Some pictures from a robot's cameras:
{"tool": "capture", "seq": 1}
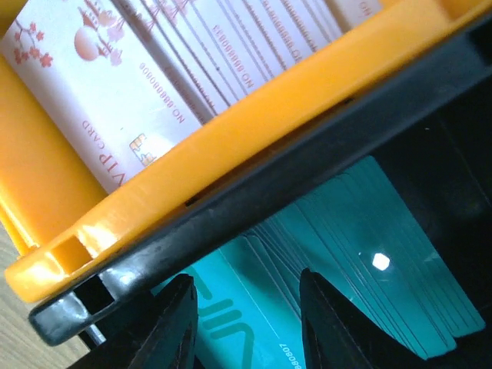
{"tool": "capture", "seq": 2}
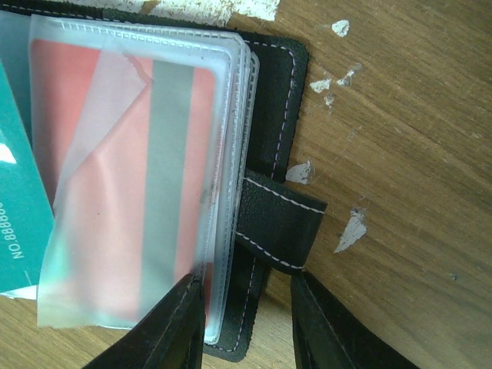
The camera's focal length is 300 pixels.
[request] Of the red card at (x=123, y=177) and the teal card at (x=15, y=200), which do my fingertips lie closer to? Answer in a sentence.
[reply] It would be the red card.
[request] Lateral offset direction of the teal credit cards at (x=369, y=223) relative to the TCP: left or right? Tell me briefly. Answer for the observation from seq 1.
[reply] Confirmed: right.
